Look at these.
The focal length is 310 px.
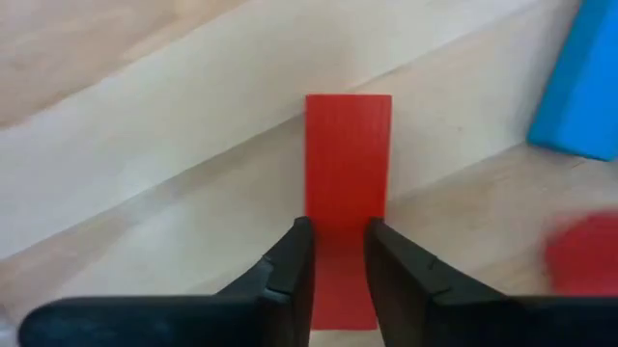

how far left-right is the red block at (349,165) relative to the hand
Right: 2 mm.

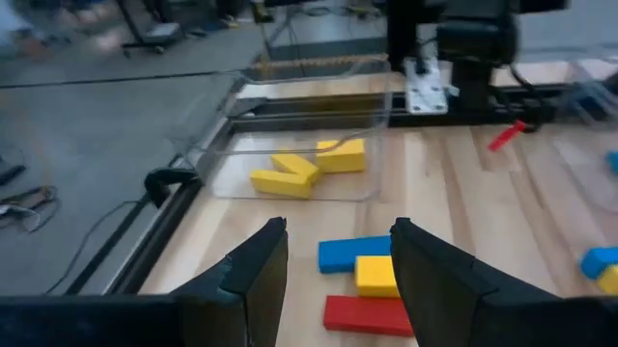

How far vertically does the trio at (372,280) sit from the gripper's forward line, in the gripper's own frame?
Down: 116 mm.

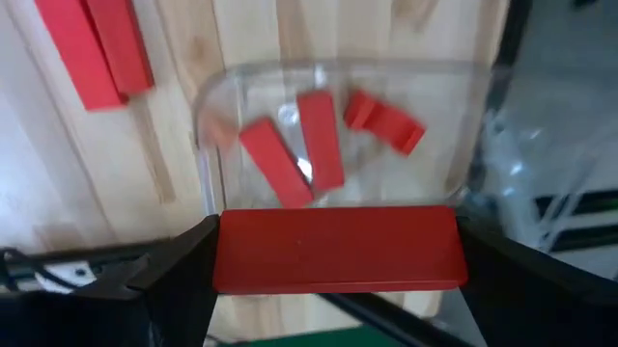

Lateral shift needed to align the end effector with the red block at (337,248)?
Left: 2 mm.

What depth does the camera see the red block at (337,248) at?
95 mm.

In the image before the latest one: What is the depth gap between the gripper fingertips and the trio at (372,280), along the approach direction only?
121 mm.

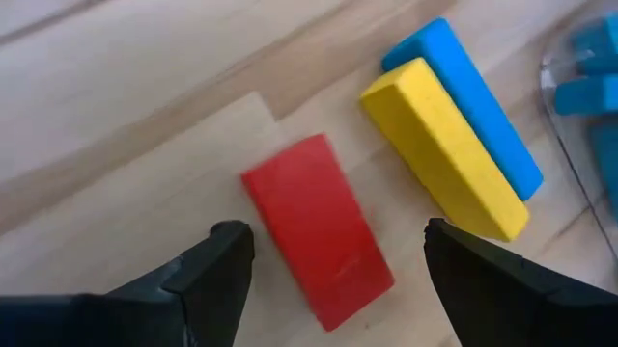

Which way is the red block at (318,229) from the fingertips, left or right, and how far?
Left: 8 mm.

